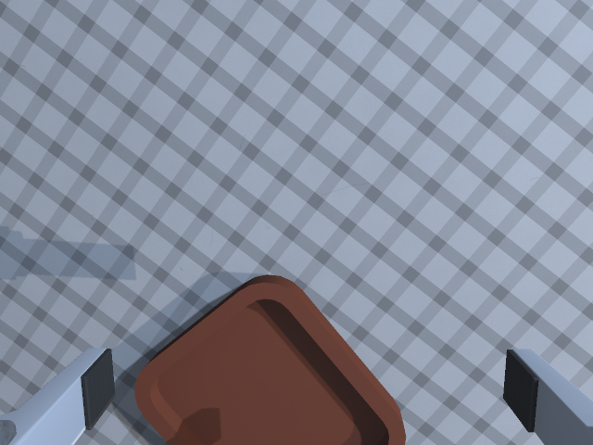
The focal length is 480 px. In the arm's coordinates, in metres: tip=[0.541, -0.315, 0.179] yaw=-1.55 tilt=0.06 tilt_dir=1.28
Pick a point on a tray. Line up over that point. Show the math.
Tray: at (265, 377)
Where the gripper would land: (318, 283)
Gap right in the image ≈ -0.023 m
Gap up in the image ≈ -0.044 m
Image right, in the arm's axes = (cos(yaw), sin(yaw)) = (cos(-1.55), sin(-1.55)) = (0.021, -1.000)
Image up, in the arm's axes = (-sin(yaw), cos(yaw)) = (1.000, 0.021)
Move = gap right × image right + gap up × image up = -0.023 × (0.021, -1.000) + (-0.044) × (1.000, 0.021) = (-0.044, 0.022) m
Target = tip + move = (0.541, -0.315) + (-0.044, 0.022) = (0.497, -0.293) m
Length of the move = √((-0.044)² + 0.022²) = 0.049 m
Lined up to begin with (within 0.02 m)? 0.049 ≥ 0.02, so no
